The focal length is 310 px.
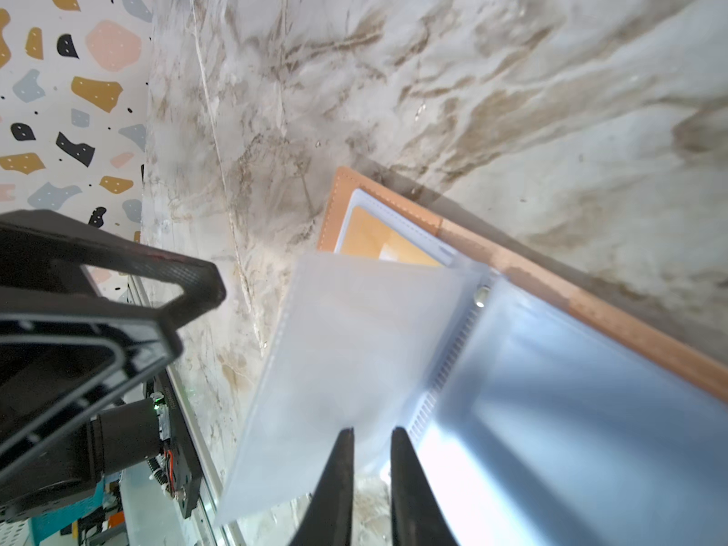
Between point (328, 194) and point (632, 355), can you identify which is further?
point (328, 194)

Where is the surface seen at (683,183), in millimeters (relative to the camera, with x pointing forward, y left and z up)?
(67, -72, 19)

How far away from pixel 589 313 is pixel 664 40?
0.203ft

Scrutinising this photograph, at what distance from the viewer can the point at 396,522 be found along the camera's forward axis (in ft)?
0.255

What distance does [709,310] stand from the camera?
65 mm

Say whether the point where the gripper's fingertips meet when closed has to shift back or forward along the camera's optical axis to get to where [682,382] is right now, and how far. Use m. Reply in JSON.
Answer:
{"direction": "back", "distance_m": 0.029}

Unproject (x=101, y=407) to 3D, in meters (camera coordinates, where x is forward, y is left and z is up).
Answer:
(0.093, 0.077, -0.037)

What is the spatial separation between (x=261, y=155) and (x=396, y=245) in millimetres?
133

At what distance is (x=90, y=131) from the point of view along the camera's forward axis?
458mm

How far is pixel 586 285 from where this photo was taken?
8.0 centimetres

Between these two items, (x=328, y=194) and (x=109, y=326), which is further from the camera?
(x=328, y=194)

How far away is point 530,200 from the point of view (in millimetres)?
89

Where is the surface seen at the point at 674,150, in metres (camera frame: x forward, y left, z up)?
(0.067, -0.071, 0.026)

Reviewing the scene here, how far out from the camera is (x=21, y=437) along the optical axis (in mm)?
88

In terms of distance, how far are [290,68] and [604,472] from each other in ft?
0.695

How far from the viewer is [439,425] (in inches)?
4.06

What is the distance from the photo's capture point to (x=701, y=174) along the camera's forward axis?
2.54 inches

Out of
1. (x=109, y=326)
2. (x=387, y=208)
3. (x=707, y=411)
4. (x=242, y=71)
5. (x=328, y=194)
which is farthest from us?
(x=242, y=71)

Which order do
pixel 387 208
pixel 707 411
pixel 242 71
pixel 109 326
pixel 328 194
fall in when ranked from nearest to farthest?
1. pixel 707 411
2. pixel 109 326
3. pixel 387 208
4. pixel 328 194
5. pixel 242 71

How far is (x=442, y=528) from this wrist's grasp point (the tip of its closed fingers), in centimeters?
3.8

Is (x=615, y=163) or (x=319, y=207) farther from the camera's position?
(x=319, y=207)

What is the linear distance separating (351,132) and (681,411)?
0.461ft

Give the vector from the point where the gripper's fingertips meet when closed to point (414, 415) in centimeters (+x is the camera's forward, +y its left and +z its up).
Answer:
(1.6, -1.6, 0.2)

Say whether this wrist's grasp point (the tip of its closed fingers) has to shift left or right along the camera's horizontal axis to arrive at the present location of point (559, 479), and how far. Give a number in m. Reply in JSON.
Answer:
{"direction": "right", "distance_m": 0.048}

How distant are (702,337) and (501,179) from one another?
0.196ft

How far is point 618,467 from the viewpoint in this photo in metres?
0.069

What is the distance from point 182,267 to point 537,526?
0.133 m
